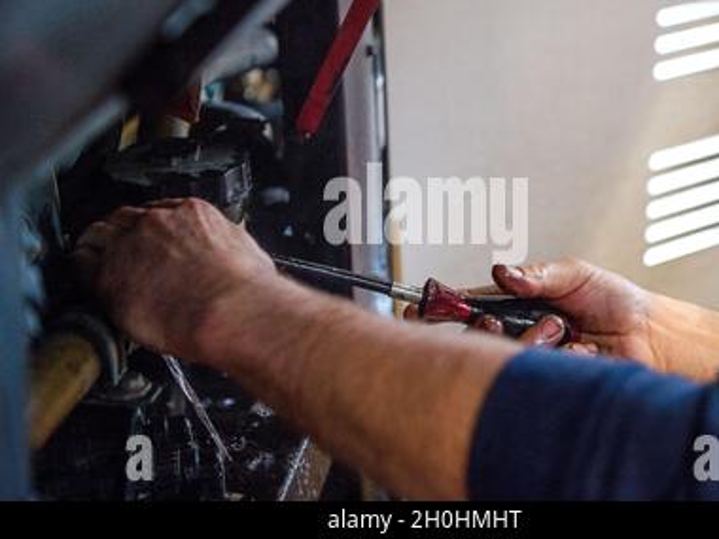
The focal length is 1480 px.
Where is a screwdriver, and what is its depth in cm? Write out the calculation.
Pixel: (436, 297)
Edge pixels: (273, 260), (572, 328)
Apparent span = √((572 - 273)² + (328 - 260)²) = 307 px
True span ≈ 21.0 cm
Distance = focal length × true span / apparent span = 1480 × 21.0 / 307 = 101.2 cm
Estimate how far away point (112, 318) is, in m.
0.882
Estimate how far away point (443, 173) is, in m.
1.342
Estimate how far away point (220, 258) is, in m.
0.917
